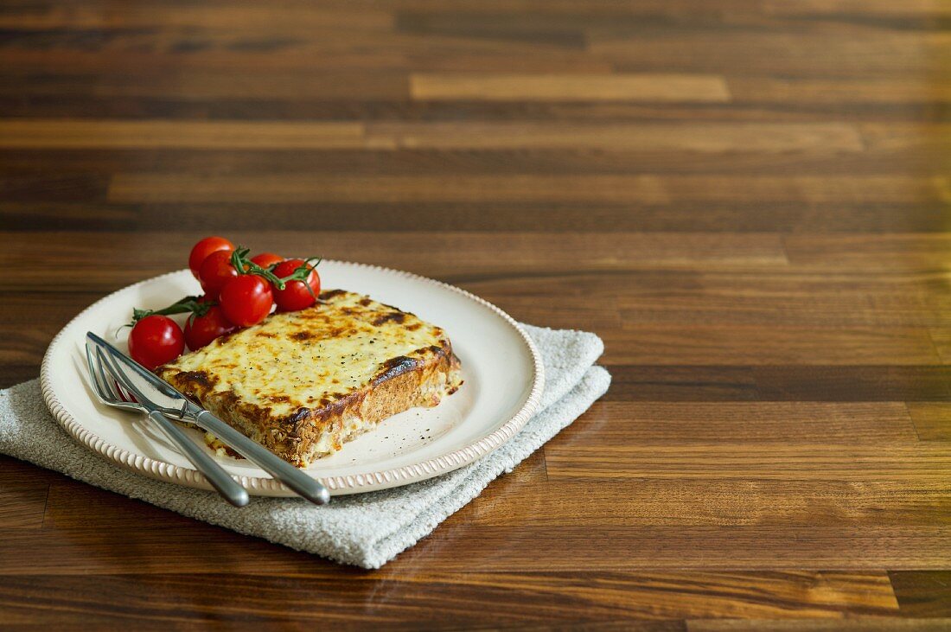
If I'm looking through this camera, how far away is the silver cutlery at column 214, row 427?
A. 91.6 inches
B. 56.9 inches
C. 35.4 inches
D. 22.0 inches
C.
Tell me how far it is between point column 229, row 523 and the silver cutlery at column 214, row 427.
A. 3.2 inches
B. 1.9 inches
B.
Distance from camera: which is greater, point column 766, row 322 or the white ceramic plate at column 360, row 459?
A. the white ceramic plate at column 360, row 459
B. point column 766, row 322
B.
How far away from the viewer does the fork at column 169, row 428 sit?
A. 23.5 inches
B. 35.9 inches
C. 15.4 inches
B.
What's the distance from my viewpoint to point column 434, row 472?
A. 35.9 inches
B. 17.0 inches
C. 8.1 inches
A.
